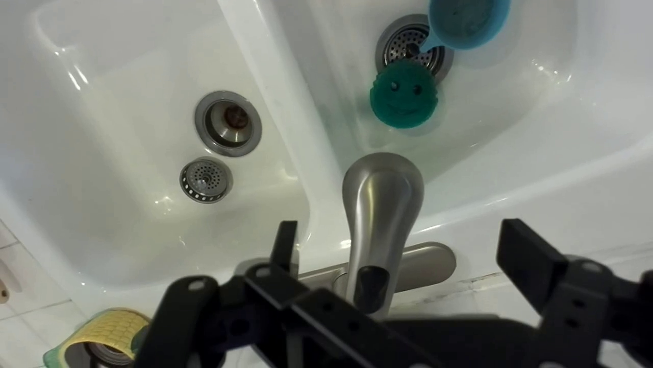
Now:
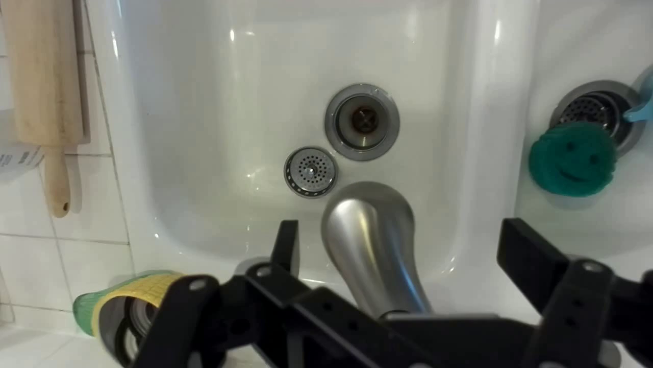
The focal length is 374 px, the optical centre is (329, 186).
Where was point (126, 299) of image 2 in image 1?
[84, 345]
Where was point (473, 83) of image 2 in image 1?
[258, 85]
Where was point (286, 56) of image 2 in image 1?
[139, 92]
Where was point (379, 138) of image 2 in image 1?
[251, 129]
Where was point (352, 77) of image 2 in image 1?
[202, 90]
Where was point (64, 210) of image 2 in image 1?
[4, 296]
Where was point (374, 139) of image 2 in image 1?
[245, 133]
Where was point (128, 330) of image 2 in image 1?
[99, 364]
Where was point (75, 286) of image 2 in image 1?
[52, 343]
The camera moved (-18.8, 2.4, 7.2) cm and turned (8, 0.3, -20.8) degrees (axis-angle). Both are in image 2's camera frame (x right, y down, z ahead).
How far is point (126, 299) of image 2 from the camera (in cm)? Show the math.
In image 1: (84, 345)
Lens distortion: small
Without the rotation = (84, 345) rotated by (-8, -0.3, 20.8) degrees = (15, 303)
Disparity in x = 15 - 126 = -111 px
Pixels from centre = 15 - 329 = -314 px
Depth = (focal length × move right - pixels from centre × move ahead) / disparity = (374 × (-18.8) - (-314) × 7.2) / (-111) = (-7031.2 - (-2260.8)) / (-111) = -4770.4 / (-111) = 43.0 cm
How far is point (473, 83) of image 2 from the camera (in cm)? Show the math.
In image 1: (258, 85)
Lens distortion: small
Without the rotation = (258, 85) rotated by (-8, -0.3, 20.8) degrees = (288, 120)
Disparity in x = 288 - 473 = -185 px
Pixels from centre = 288 - 329 = -41 px
Depth = (focal length × move right - pixels from centre × move ahead) / disparity = (374 × (-18.8) - (-41) × 7.2) / (-185) = (-7031.2 - (-295.2)) / (-185) = -6736 / (-185) = 36.4 cm
